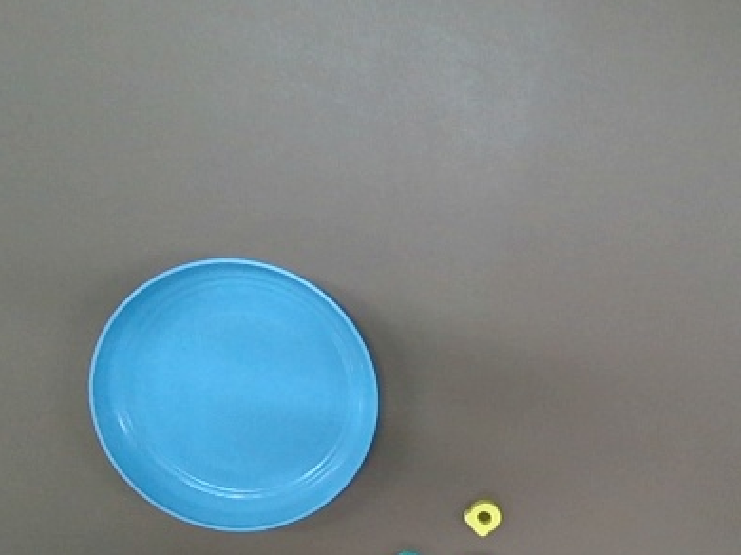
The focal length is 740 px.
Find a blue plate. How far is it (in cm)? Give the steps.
Location: (232, 375)
Opposite edges: (90, 395), (377, 395)
Size in pixels = 377 - 90 = 287 px
True size ~ 19.9 cm
Depth = focal length * true size / size in pixels = 740 * 19.9 / 287 = 51.3 cm
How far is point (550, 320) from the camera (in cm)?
53.9
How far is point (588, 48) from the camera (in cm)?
49.2
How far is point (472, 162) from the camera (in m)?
0.506
